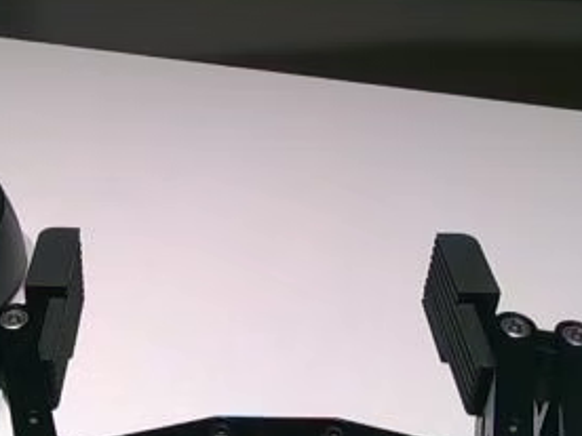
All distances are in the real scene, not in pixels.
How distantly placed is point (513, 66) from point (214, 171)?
2.133ft

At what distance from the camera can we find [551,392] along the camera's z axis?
0.478 feet

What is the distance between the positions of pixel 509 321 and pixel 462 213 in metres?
0.189

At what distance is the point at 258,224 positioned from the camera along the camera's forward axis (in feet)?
1.072

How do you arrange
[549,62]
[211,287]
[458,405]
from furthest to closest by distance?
[549,62], [211,287], [458,405]

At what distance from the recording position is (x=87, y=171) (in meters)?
0.354

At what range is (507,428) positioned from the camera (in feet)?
0.444

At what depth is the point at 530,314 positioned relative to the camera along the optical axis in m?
0.298

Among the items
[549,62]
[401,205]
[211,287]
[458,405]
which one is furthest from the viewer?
[549,62]

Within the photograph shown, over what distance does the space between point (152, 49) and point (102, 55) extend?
504 millimetres

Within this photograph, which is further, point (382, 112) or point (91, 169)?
point (382, 112)

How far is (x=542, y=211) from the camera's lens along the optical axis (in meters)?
0.346

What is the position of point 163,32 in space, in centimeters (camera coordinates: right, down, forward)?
(-14.6, -21.2, 92.9)

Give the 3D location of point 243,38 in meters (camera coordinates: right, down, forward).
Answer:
(-0.054, -0.203, 0.928)

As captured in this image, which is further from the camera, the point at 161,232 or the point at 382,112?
the point at 382,112

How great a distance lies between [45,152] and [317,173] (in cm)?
12.2

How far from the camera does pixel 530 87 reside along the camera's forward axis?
942 mm

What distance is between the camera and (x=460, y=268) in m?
0.169

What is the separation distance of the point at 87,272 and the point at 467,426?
0.450 feet

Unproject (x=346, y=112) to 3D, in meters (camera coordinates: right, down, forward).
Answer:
(0.026, -0.051, 0.405)

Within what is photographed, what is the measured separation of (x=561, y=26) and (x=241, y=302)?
2.350ft

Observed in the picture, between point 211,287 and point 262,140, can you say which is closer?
point 211,287

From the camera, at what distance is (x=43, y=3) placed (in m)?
0.916
